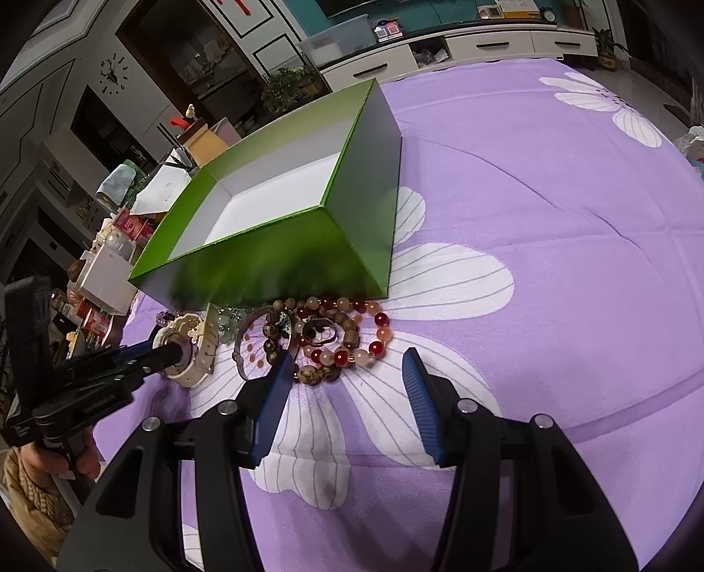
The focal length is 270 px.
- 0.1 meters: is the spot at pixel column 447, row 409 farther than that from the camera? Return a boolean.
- False
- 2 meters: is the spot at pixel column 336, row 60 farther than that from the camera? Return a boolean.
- False
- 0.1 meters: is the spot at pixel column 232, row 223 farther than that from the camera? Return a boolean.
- True
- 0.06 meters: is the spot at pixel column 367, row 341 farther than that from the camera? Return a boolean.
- True
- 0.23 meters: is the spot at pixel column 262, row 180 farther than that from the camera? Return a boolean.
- True
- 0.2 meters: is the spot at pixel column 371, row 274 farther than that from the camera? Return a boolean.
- False
